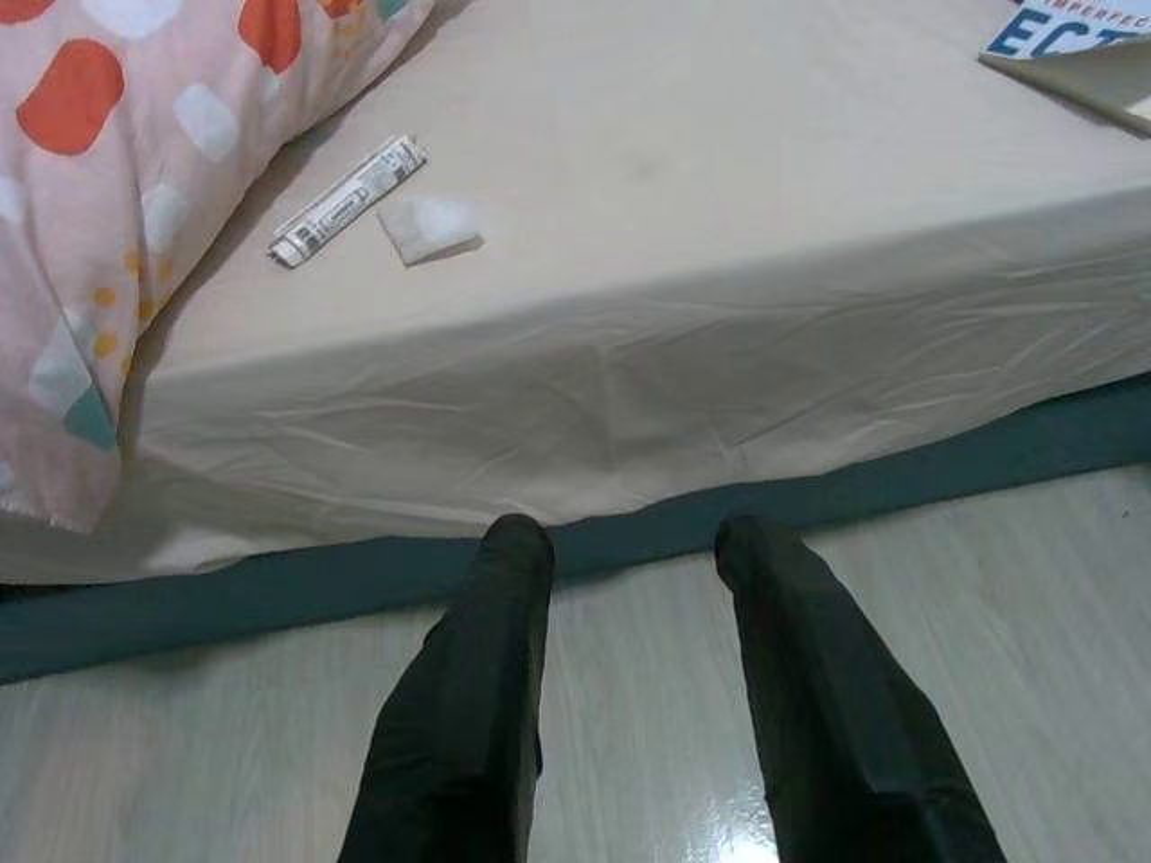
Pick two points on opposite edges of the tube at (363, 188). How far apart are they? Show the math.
True size ≈ 14.2 cm
Edge pixels: (274, 260), (416, 146)
Size in pixels = √((416 − 274)² + (260 − 146)²) = 182 px
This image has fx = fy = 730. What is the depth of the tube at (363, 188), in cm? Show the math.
Depth = focal length × true size ÷ size in pixels = 730 × 14.2 ÷ 182 = 57.0 cm
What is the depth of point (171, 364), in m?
0.49
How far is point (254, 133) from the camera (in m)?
0.51
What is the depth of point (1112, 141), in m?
0.50
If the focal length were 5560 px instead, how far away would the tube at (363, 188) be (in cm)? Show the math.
Depth = focal length × true size ÷ size in pixels = 5560 × 14.2 ÷ 182 = 433.8 cm
